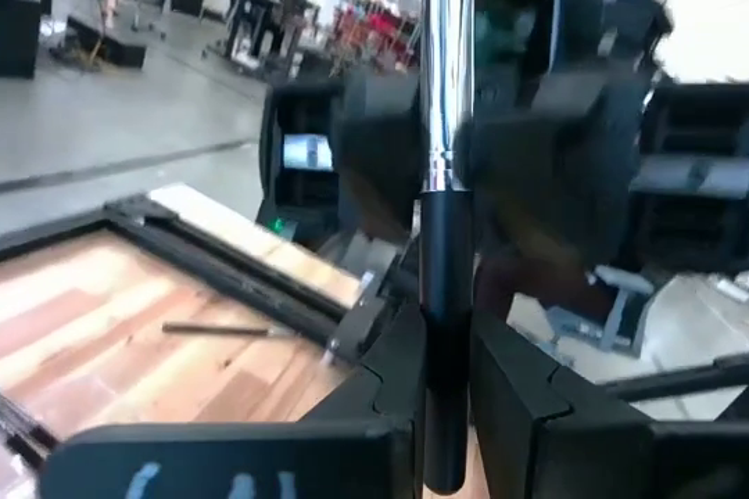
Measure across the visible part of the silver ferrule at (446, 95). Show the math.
Physical span ≈ 1.0 cm
Edges: (422, 95), (472, 95)
Span in pixels = 472 - 422 = 50 px
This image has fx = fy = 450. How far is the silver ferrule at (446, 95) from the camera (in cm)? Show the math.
Distance = focal length · physical span / span in pixels = 450 · 1.0 / 50 = 9.0 cm
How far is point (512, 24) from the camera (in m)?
0.178
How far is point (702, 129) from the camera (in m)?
0.149
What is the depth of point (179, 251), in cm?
53.0
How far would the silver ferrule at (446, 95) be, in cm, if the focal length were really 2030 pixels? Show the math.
Distance = focal length · physical span / span in pixels = 2030 · 1.0 / 50 = 40.6 cm
